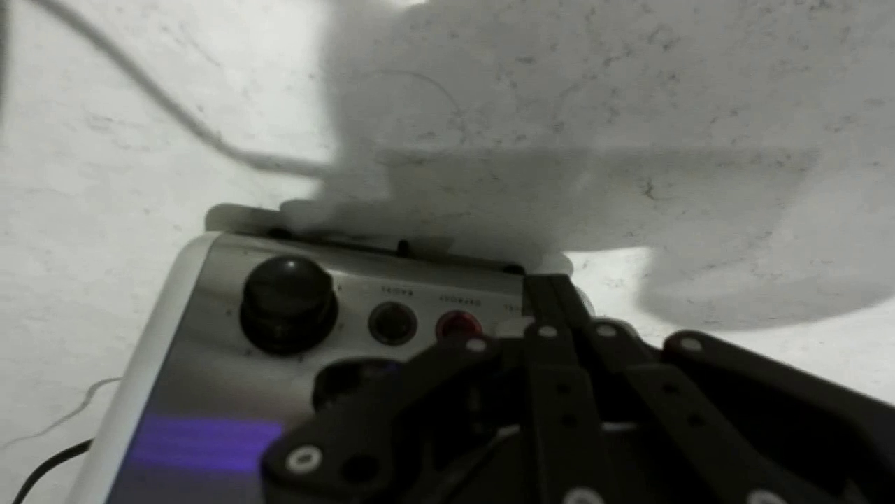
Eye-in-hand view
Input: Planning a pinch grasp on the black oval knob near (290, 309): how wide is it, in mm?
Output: Approx. 28 millimetres.
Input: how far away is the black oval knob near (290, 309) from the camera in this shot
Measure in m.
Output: Approx. 0.150 metres.
